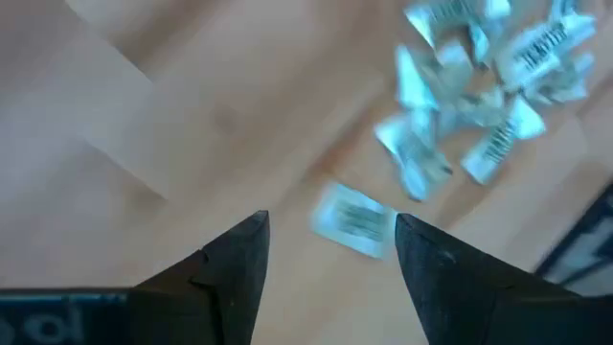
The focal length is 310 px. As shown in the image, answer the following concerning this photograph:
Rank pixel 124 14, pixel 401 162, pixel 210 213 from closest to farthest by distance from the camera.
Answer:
pixel 124 14
pixel 210 213
pixel 401 162

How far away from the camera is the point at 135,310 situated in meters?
0.037

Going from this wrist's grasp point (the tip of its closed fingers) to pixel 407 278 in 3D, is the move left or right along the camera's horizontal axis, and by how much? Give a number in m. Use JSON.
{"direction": "right", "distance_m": 0.021}

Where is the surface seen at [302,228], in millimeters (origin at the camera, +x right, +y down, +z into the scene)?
(-4, 32, 189)

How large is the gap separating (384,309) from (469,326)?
17.5 cm

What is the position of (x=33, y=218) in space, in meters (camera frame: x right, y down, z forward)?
(-0.128, 0.020, 0.142)

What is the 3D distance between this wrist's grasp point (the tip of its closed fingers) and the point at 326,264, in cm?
9.9

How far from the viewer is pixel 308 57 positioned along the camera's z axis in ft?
0.543

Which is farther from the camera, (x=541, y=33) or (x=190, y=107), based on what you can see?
(x=541, y=33)

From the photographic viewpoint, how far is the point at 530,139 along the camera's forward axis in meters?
0.234

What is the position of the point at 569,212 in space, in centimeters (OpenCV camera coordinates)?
(23.1, 3.3, 27.1)

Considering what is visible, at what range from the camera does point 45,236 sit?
145mm

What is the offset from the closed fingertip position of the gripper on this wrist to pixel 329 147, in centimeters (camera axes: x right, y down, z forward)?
(0.2, -3.6, 7.2)

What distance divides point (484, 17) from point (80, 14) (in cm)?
21.2

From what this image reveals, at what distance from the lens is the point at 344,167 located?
0.188 meters

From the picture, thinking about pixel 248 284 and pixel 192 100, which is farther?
pixel 192 100

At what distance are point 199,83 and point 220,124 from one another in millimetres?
22

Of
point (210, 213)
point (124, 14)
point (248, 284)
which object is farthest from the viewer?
point (210, 213)

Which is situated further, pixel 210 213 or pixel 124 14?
pixel 210 213

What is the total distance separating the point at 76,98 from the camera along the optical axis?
136 millimetres

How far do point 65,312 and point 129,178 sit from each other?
0.130 meters

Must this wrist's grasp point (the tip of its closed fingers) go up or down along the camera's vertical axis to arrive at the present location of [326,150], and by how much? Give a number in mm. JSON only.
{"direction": "up", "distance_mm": 33}

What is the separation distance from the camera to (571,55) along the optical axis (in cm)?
22.0

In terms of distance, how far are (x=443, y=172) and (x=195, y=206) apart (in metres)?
0.161

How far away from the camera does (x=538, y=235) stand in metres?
0.265

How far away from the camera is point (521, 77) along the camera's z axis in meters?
0.208

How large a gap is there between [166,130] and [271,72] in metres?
0.060
